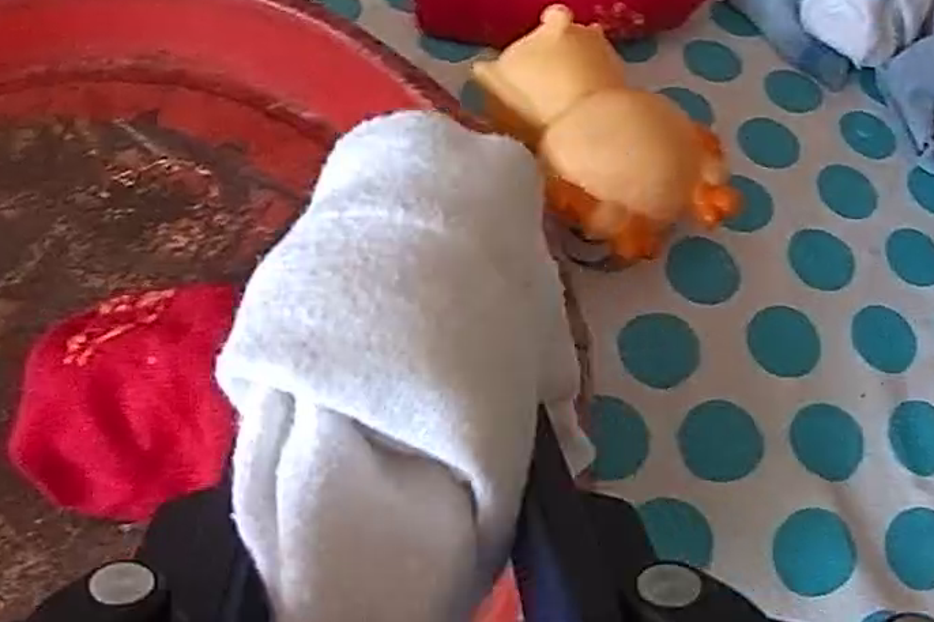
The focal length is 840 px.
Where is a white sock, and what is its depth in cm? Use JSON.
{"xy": [400, 365], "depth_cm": 9.4}
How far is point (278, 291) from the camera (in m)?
0.105
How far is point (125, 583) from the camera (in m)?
0.076
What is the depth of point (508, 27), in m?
0.299
